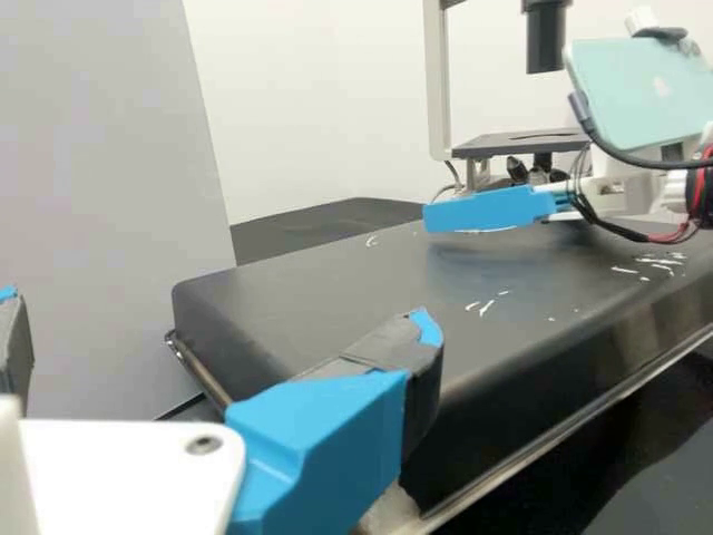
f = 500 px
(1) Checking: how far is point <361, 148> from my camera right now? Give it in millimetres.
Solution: 1211mm.
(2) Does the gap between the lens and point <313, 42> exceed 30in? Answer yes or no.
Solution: Yes.
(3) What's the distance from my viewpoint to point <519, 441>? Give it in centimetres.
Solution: 23.7cm.
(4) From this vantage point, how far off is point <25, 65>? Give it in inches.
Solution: 12.2in.
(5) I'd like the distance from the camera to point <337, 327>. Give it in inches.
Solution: 11.0in.
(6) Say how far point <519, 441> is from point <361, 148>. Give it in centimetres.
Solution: 104.6cm.
